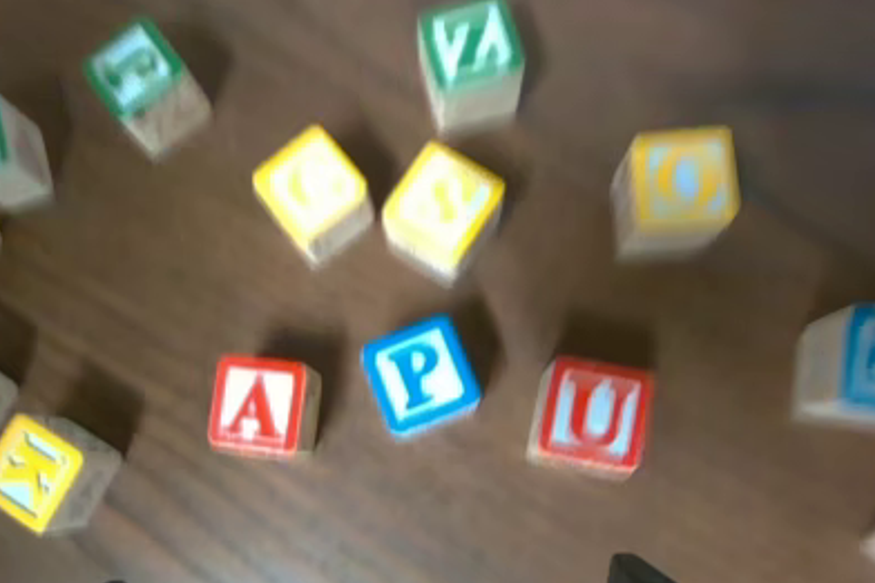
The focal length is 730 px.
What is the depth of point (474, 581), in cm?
24.6
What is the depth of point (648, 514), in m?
0.241
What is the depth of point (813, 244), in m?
0.245
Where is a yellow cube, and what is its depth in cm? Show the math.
Position in the image: (311, 188)
Edge pixels: (280, 149), (351, 238)
Size in the image = sqrt((351 - 280)**2 + (238 - 149)**2) = 114 px
Physical size ~ 3.9 cm
Distance = focal length * physical size / size in the image = 730 * 3.9 / 114 = 25.0 cm
